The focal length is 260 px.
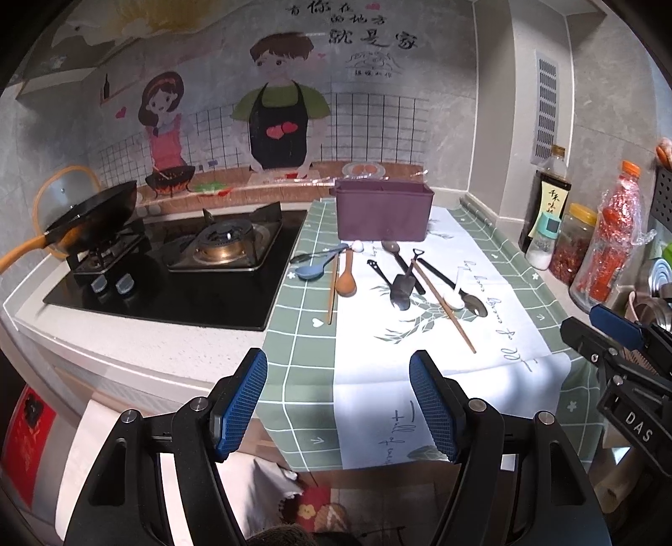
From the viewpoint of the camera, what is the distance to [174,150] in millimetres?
609

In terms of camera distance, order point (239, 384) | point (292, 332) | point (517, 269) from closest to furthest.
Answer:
1. point (239, 384)
2. point (292, 332)
3. point (517, 269)

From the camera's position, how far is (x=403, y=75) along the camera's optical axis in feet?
1.60

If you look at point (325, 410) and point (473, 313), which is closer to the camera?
point (325, 410)

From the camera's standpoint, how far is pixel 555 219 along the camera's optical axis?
36.9 centimetres

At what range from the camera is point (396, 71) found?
484 mm

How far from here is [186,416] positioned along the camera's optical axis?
65mm

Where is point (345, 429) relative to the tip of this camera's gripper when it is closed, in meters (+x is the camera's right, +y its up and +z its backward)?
(0.009, -0.117, -0.110)

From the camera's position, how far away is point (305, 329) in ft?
1.03

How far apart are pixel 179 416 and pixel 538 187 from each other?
0.64 m

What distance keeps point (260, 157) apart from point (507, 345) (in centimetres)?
71.6

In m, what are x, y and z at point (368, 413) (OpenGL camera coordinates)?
(0.031, -0.126, -0.228)

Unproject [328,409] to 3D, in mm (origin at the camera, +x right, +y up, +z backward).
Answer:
(-8, -121, -230)

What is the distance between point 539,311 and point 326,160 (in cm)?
61.3

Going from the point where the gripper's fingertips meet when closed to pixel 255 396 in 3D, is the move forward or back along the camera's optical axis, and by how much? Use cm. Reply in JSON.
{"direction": "back", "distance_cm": 3.4}

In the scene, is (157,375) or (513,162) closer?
(157,375)

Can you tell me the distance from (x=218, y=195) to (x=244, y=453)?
70.2cm

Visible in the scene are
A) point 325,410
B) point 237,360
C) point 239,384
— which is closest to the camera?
point 239,384

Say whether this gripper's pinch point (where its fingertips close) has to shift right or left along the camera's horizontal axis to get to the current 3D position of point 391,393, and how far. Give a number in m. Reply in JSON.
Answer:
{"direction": "right", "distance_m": 0.052}

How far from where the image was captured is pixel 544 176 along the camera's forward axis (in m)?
0.38

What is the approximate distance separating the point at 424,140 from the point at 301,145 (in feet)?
1.10

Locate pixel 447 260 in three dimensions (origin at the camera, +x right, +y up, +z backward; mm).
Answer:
(205, 44, -450)

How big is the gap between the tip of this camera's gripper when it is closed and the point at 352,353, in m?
0.16

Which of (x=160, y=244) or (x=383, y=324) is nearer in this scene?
(x=383, y=324)

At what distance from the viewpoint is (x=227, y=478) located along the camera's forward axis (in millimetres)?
394

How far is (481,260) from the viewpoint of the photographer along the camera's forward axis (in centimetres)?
45.4

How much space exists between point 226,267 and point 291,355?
0.741 ft
